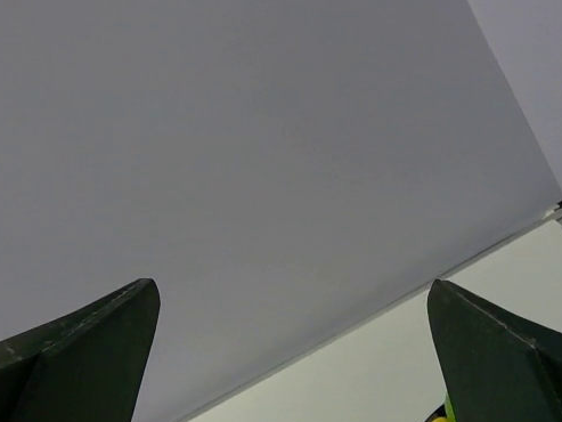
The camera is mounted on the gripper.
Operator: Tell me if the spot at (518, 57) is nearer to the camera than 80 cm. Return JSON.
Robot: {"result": true}
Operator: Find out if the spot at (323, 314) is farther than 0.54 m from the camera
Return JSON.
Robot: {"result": true}
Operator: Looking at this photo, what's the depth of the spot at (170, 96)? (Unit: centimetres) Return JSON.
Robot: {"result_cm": 65.8}
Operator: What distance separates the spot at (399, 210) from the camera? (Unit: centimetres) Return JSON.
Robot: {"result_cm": 75.6}
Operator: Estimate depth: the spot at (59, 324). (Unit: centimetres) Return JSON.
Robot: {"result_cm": 10.0}
